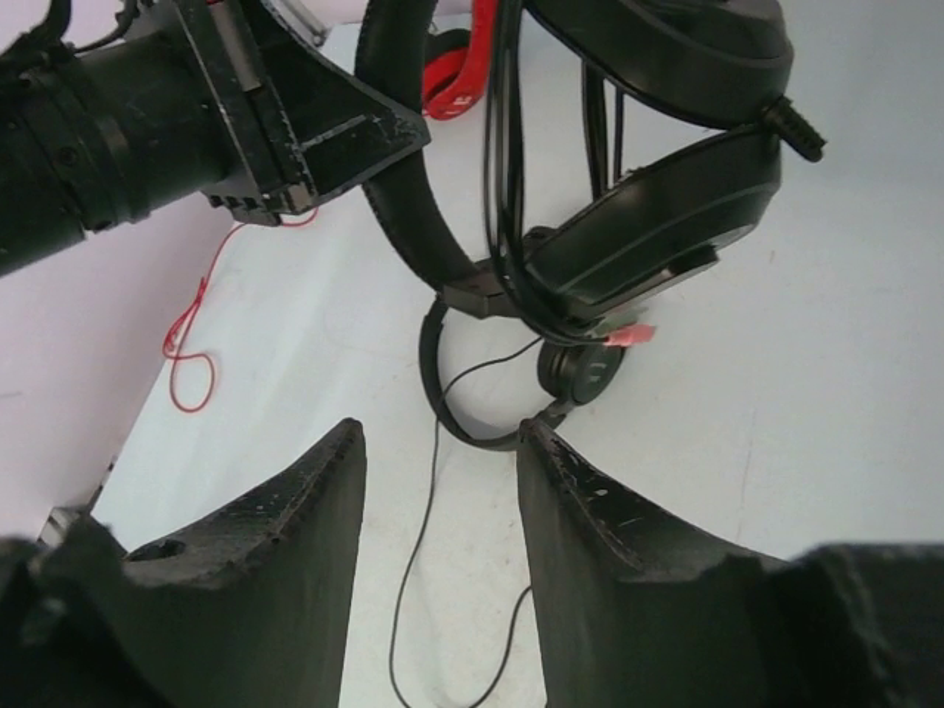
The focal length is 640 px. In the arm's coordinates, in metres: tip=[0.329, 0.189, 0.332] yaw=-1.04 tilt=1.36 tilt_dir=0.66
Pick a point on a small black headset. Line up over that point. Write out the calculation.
Small black headset: pixel (695, 55)
Where the gripper would land: (715, 569)
Error right in the picture ≈ 0.071 m, after correcting for the viewing angle (in raw pixels, the point is left of the landing spot)
Error up in the picture ≈ 0.094 m
Picture right, in the arm's axes = (cos(yaw), sin(yaw)) = (cos(-1.04), sin(-1.04)) = (0.506, -0.862)
Picture up, in the arm's axes = (-sin(yaw), cos(yaw)) = (0.862, 0.506)
Move = error right * picture right + error up * picture up = 0.071 * (0.506, -0.862) + 0.094 * (0.862, 0.506) = (0.117, -0.014) m
Goal = tip + move = (0.329, 0.189) + (0.117, -0.014) = (0.446, 0.175) m
Length of the move = sqrt(0.117^2 + (-0.014)^2) = 0.118 m
Already lined up (within 0.02 m)? 0.118 >= 0.02, so no
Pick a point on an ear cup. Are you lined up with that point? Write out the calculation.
Ear cup: pixel (577, 369)
Where the gripper would land: (715, 569)
Error right in the picture ≈ -0.055 m
Error up in the picture ≈ 0.126 m
Picture right, in the arm's axes = (cos(yaw), sin(yaw)) = (cos(-1.04), sin(-1.04)) = (0.506, -0.862)
Picture up, in the arm's axes = (-sin(yaw), cos(yaw)) = (0.862, 0.506)
Move = error right * picture right + error up * picture up = -0.055 * (0.506, -0.862) + 0.126 * (0.862, 0.506) = (0.081, 0.111) m
Goal = tip + move = (0.329, 0.189) + (0.081, 0.111) = (0.410, 0.300) m
Length of the move = sqrt(0.081^2 + 0.111^2) = 0.137 m
Lined up (within 0.02 m)? 0.137 >= 0.02, so no
